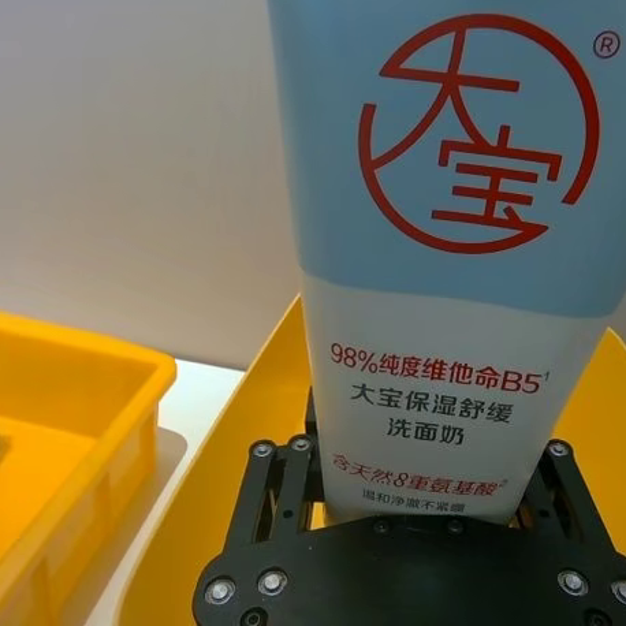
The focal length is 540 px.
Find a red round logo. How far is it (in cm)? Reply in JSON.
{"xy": [500, 222], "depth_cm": 7.8}
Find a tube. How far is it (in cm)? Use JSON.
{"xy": [498, 127], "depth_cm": 7.0}
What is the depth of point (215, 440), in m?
0.20
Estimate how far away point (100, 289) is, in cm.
40.4
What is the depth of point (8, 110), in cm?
34.4
